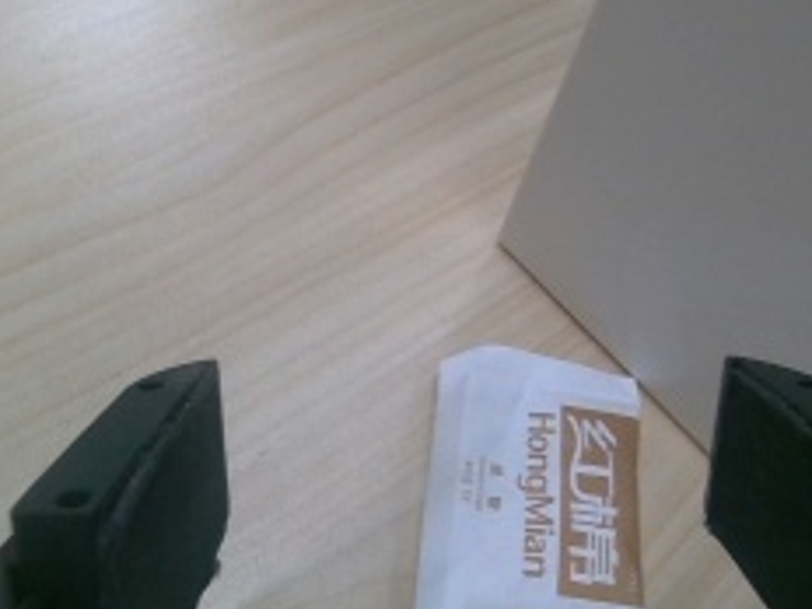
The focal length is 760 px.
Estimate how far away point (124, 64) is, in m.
0.21
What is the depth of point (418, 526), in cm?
16.4
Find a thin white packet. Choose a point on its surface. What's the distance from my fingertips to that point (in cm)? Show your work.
Where the fingertips would meet: at (460, 411), depth ≈ 11.4 cm
Thin white packet: at (533, 537), depth ≈ 16.5 cm
Ahead = object depth - fingertip depth = 16.5 - 11.4 = 5.1 cm
Right of the fingertips ≈ 2.0 cm
Down from the fingertips ≈ 3.1 cm
Distance = sqrt(ahead^2 + right^2 + down^2) = sqrt(5.1^2 + 2.0^2 + 3.1^2) = 6.3 cm
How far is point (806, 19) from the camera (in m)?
0.12
